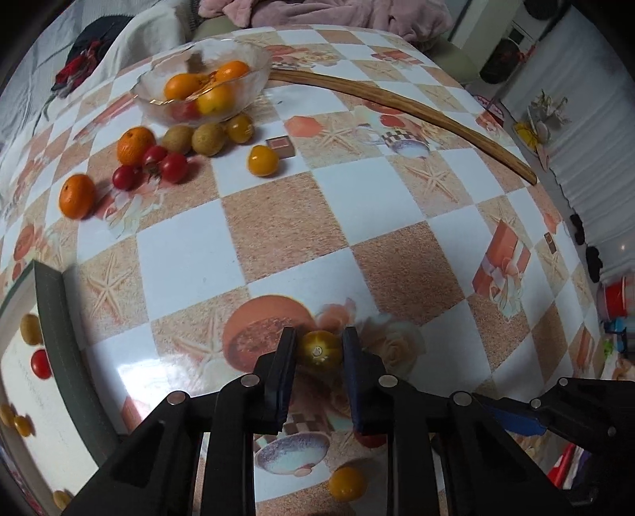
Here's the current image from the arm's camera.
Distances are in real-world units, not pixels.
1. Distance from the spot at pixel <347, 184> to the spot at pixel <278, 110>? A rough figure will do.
10 cm
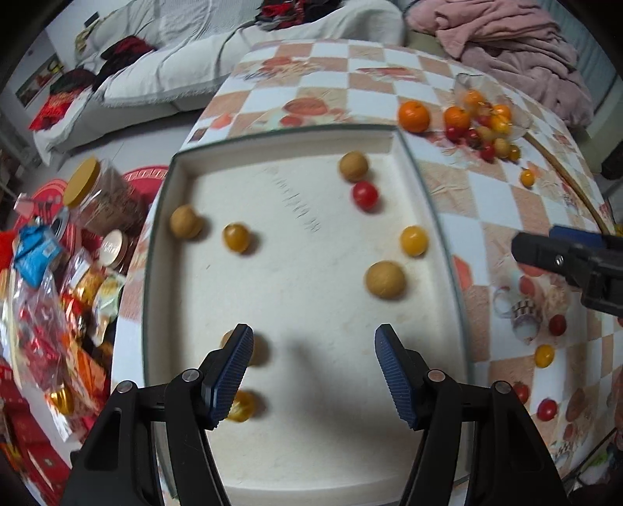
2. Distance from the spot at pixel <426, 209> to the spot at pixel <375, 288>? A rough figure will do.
7 cm
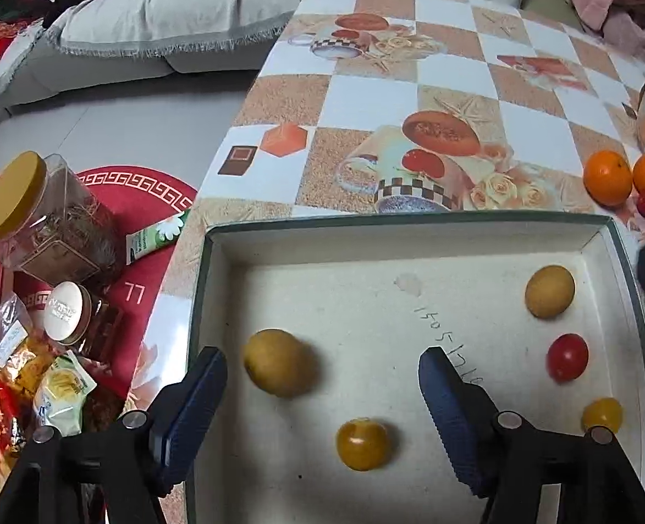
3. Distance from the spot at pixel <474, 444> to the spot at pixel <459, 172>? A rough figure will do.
17 cm
